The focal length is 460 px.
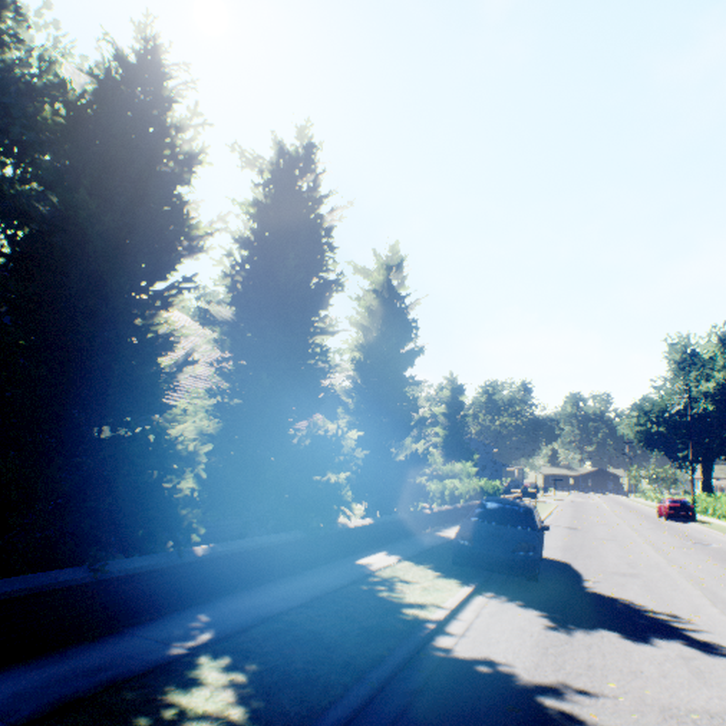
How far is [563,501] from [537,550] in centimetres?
4642

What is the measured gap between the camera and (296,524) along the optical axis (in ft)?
31.8

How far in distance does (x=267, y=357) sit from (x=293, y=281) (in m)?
1.91

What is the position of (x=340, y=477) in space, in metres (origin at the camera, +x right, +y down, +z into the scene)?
(-0.55, 3.00, 11.78)

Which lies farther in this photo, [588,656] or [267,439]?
[267,439]

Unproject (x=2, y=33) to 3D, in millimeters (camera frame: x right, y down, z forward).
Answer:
(-7067, -6429, 9995)

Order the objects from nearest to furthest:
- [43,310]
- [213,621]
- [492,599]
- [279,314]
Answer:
[213,621] → [43,310] → [492,599] → [279,314]

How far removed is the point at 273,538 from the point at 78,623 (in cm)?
370

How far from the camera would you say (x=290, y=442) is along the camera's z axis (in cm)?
1129

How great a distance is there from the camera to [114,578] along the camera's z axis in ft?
18.8

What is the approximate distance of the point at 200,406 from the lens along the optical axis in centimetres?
1112

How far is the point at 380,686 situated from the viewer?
14.8 feet

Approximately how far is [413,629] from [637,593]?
612 centimetres

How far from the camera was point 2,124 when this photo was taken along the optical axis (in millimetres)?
10389

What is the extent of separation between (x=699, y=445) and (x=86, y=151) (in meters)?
68.3

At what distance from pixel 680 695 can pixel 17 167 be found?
1586 cm

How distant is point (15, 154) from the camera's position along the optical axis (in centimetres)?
1121

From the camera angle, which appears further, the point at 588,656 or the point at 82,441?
the point at 82,441

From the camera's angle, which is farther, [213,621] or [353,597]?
[353,597]

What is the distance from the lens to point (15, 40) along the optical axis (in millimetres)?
10400

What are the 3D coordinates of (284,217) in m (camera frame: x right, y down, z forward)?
(-1.87, -3.50, 11.62)

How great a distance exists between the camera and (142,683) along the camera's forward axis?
4226 mm

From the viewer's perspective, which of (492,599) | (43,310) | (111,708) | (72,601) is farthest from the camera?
(492,599)
